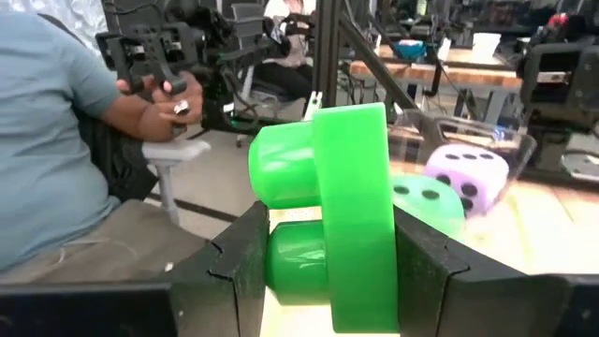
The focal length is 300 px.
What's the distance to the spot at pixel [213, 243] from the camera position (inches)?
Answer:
2.9 inches
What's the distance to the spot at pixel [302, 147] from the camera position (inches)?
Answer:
3.6 inches
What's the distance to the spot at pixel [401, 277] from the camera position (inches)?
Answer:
3.2 inches
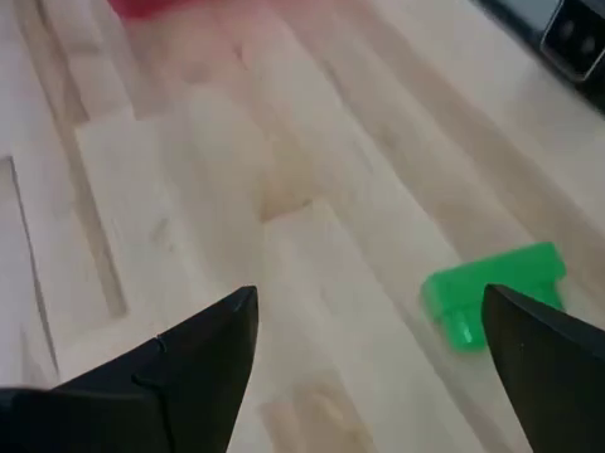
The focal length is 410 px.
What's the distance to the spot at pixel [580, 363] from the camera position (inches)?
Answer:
2.6 inches
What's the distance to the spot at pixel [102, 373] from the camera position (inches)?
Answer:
2.5 inches
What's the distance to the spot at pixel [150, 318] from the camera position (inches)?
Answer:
9.1 inches
